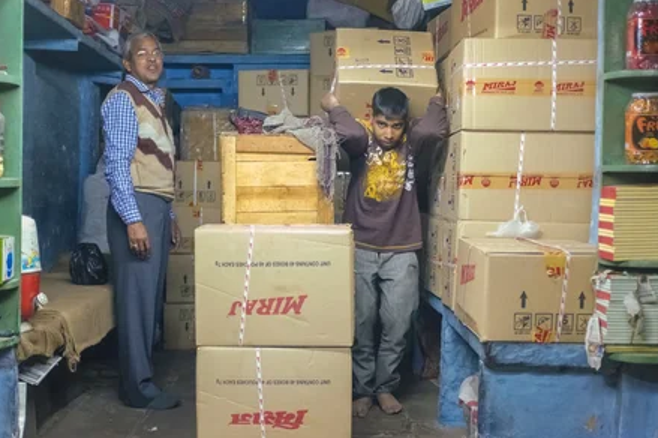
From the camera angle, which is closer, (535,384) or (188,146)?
(535,384)

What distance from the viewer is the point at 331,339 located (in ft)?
9.39

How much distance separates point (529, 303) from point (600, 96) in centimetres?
78

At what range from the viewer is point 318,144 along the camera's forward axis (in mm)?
3193

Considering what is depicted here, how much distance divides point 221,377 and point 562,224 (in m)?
1.55

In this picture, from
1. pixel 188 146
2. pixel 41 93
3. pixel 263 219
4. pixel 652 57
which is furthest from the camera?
pixel 188 146

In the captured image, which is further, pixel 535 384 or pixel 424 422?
pixel 424 422

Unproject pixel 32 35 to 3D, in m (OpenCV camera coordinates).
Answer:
(-1.57, -0.97, 3.95)

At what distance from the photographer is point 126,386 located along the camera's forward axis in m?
3.57

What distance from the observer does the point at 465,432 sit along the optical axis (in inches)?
132

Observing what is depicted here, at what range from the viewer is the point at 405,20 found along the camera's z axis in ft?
14.0

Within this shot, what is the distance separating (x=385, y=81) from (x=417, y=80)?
15 cm

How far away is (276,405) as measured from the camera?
2.86 meters

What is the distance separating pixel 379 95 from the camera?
138 inches

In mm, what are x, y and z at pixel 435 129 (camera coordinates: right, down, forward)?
(480, -403, 3465)

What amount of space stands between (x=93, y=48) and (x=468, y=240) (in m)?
2.49

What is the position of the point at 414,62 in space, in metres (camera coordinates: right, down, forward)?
(0.40, -0.74, 3.64)

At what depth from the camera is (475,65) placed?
3.19 metres

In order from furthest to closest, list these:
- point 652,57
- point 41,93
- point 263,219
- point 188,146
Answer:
point 188,146, point 41,93, point 263,219, point 652,57

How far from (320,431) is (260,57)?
3267 mm

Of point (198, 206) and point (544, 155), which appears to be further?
point (198, 206)

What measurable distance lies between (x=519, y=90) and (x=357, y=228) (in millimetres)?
958

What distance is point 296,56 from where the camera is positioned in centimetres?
552
